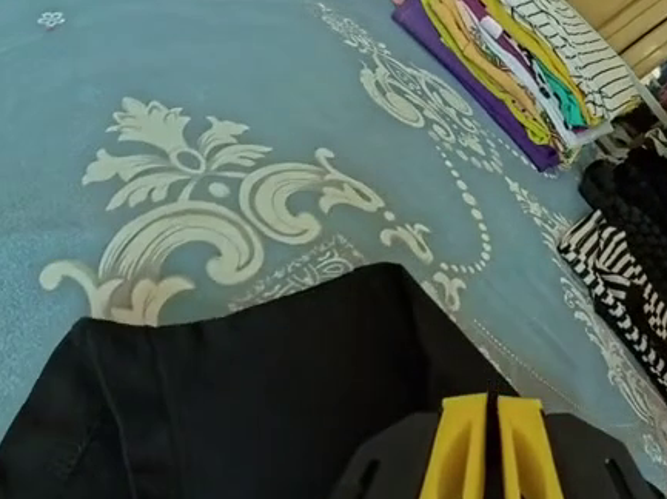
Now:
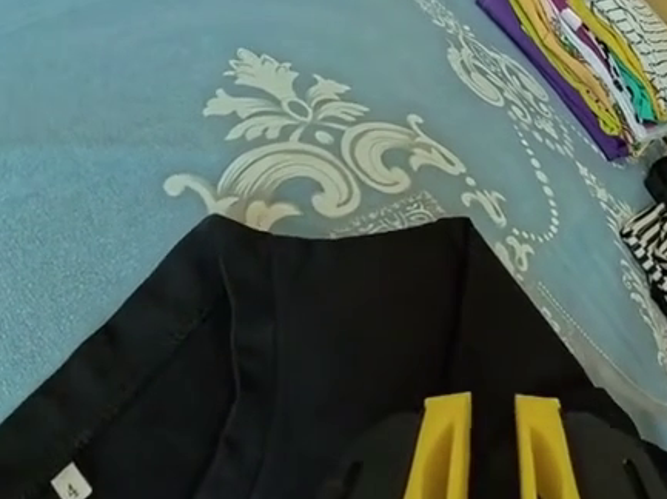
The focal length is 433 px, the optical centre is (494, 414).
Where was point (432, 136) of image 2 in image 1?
[344, 170]
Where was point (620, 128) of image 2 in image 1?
[549, 137]
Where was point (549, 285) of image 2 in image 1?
[484, 321]
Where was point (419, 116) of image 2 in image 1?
[330, 149]
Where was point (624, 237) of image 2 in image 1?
[562, 253]
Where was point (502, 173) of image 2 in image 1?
[426, 201]
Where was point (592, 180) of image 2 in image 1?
[524, 195]
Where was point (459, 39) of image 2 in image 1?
[374, 58]
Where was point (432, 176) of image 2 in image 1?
[345, 217]
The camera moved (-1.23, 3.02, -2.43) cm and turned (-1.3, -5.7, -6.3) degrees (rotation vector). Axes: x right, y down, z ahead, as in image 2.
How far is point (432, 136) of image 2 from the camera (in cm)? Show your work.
Same point in image 1: (344, 170)
Lens distortion: too large to triangulate
Depth by eye ≈ 31.5 cm
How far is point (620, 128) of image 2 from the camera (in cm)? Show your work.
Same point in image 1: (549, 137)
Lens distortion: too large to triangulate
Depth by eye ≈ 58.7 cm
